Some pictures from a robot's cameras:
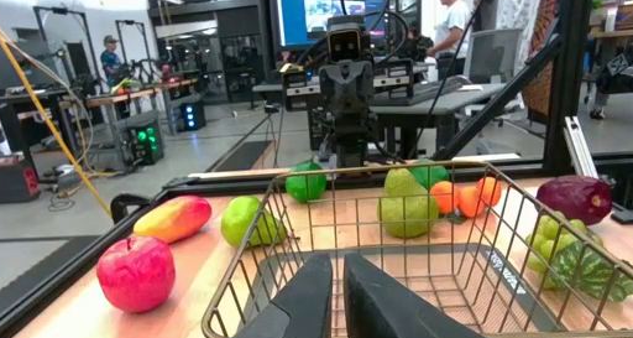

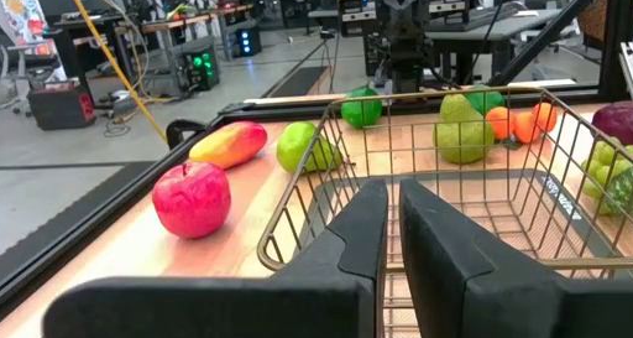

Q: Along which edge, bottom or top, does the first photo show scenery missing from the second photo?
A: top
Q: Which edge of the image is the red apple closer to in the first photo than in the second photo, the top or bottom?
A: bottom
